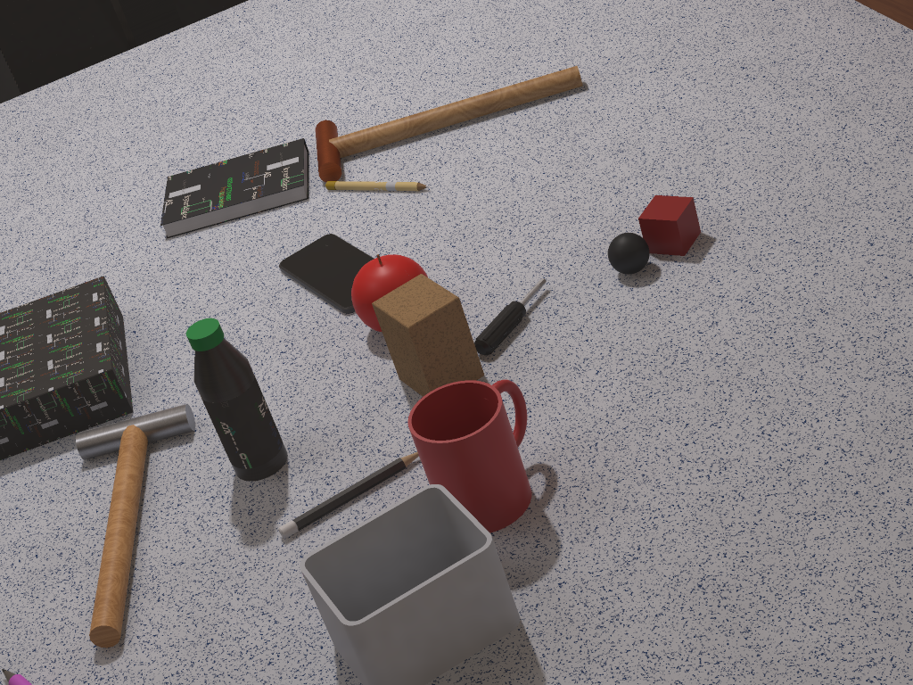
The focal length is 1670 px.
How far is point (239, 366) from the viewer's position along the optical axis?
56.72 inches

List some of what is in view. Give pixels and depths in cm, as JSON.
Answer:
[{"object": "book", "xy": [235, 188], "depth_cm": 192.5}, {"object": "bottle", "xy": [235, 403], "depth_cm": 144.6}]

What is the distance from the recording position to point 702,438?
4.514 feet

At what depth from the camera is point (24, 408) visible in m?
1.608

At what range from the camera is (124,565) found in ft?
4.645

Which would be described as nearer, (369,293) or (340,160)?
(369,293)

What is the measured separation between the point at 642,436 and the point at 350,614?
0.290 meters

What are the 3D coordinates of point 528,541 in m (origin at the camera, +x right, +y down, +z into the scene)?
(0.057, 0.159, 1.331)

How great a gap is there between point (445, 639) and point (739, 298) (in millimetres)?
473

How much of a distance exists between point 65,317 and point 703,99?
72.6 cm

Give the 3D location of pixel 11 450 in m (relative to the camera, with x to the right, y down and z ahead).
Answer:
(-0.435, 0.106, 1.630)

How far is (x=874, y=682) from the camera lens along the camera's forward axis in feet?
3.689

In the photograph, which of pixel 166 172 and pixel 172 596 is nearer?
pixel 172 596

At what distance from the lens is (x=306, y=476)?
147.9cm

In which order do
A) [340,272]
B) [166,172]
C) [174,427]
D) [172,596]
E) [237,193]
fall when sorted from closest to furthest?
[172,596] < [174,427] < [340,272] < [237,193] < [166,172]

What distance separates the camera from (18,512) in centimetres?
155.4

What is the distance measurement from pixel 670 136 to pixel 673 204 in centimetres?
21.2

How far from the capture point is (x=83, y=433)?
5.197 ft
